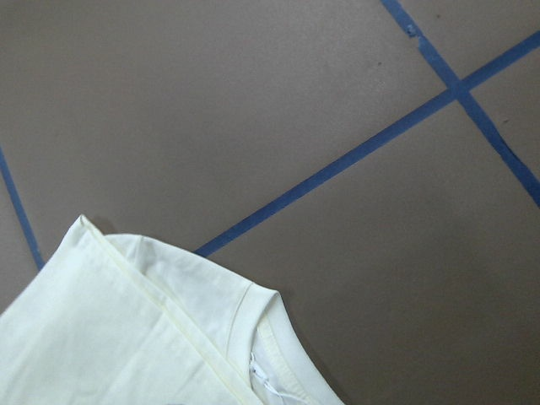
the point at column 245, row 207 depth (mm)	323
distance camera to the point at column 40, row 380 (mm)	359
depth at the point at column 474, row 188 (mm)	274
